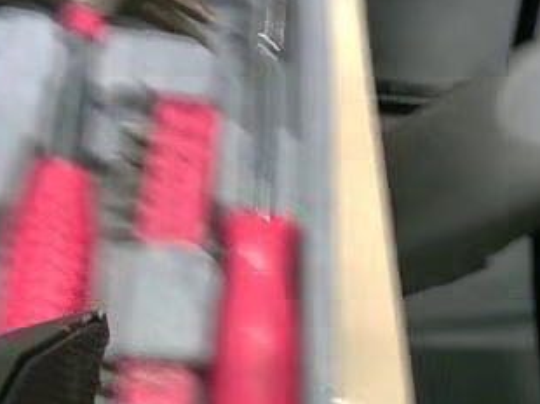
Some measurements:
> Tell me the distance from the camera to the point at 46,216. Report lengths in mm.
165 mm
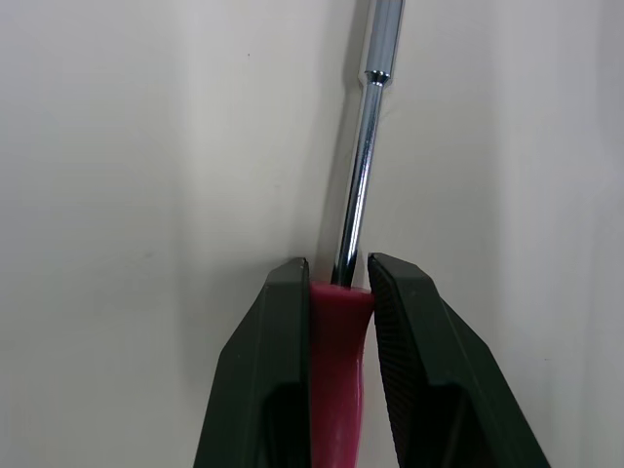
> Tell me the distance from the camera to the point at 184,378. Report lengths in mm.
101 mm
